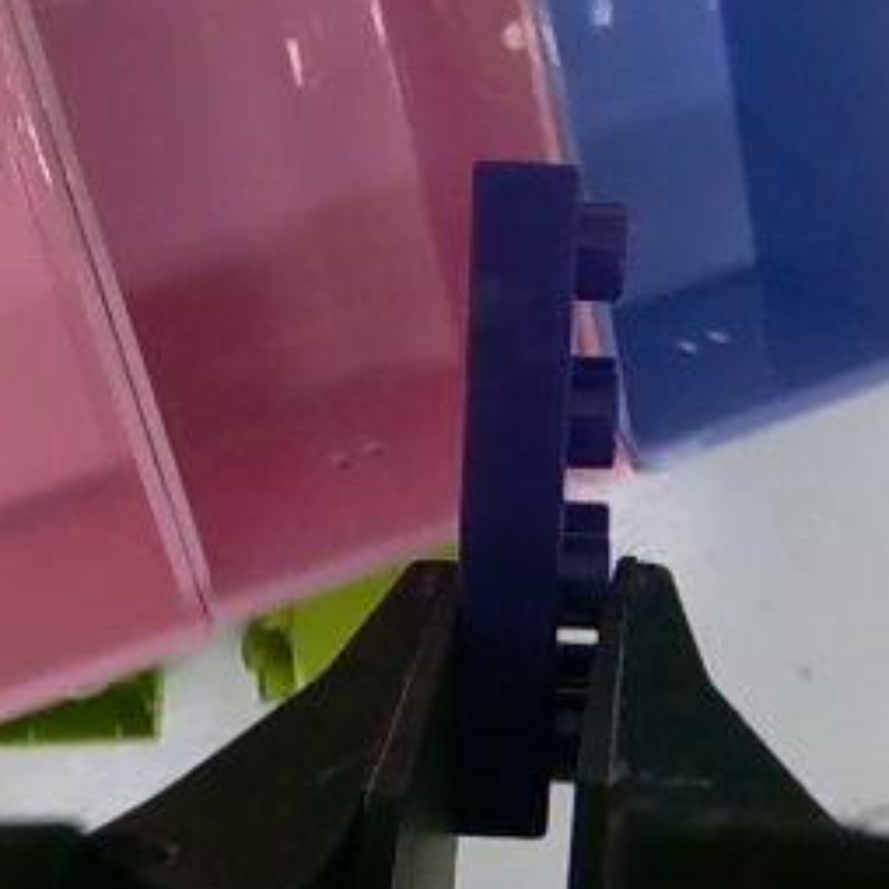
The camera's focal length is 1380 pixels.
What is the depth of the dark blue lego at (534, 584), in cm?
12.6
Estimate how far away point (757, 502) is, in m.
0.339
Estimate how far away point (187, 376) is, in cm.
27.1
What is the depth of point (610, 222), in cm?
12.8
